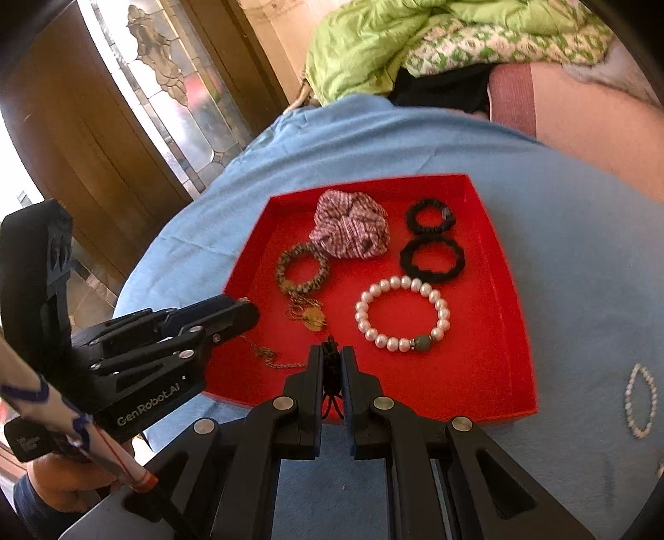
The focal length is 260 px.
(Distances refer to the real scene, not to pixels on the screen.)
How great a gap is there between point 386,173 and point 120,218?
33.27 inches

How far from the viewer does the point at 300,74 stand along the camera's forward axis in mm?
846

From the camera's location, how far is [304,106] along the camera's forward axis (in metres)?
0.600

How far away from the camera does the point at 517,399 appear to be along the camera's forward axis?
0.385ft

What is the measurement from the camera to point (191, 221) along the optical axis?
410 mm

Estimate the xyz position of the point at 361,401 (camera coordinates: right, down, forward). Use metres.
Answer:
(0.012, 0.039, 0.081)

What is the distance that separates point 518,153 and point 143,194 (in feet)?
3.354

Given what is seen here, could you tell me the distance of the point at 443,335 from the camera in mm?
171

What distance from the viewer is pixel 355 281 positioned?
0.739ft

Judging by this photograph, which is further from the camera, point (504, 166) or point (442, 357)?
point (504, 166)

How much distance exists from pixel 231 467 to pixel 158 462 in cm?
2.2

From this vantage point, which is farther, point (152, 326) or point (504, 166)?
point (504, 166)

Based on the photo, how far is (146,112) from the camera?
0.549 m

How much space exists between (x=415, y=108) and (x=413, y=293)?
46.1 cm

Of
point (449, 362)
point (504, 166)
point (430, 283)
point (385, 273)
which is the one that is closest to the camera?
point (449, 362)

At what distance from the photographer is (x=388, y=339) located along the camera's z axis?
0.574ft

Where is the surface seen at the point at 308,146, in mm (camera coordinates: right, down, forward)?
(-34, -259, 422)

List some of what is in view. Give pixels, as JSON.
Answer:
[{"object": "black cord", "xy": [331, 362]}]
